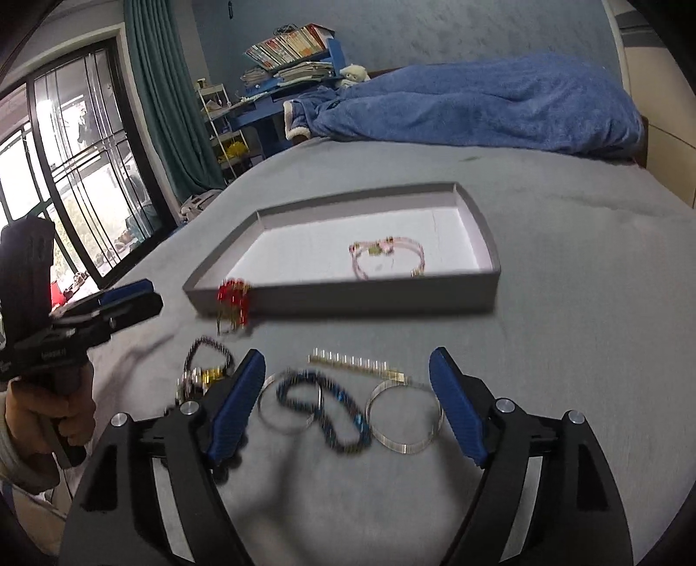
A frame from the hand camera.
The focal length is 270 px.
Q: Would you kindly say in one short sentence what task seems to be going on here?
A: Someone seems to be tidying jewellery into a shallow box using hand-held grippers.
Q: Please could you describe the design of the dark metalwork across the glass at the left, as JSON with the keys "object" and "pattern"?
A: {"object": "glass door or window", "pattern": "crossing straight bars"}
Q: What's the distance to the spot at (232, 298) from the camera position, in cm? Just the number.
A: 21.7
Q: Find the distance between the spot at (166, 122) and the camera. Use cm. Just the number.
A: 135.5
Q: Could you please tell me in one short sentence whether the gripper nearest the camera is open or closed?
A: The gripper nearest the camera is open.
